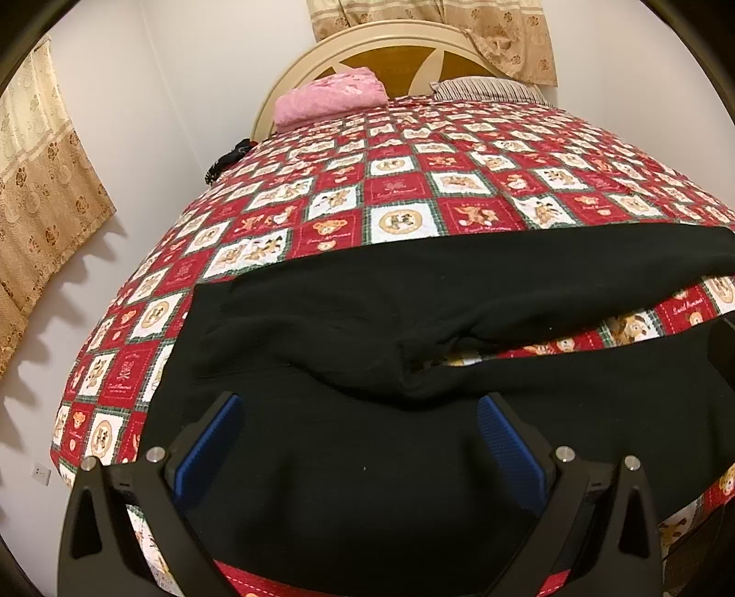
<question>Depth of pixel (x=178, y=156) from the viewer? I need it in m.</question>
<answer>About 1.389 meters from the camera.</answer>
<question>Does this frame include the pink folded blanket? Answer yes or no.</question>
<answer>Yes</answer>
<question>Is there a striped pillow in view? Answer yes or no.</question>
<answer>Yes</answer>
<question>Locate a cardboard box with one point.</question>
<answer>I don't see the cardboard box anywhere in the frame.</answer>
<question>distance camera the red patchwork quilt @ (x=400, y=188)
I need it in m.</question>
<answer>It's about 0.369 meters away.</answer>
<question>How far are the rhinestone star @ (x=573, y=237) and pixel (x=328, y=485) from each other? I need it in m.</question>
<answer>I don't see the rhinestone star anywhere in the frame.</answer>
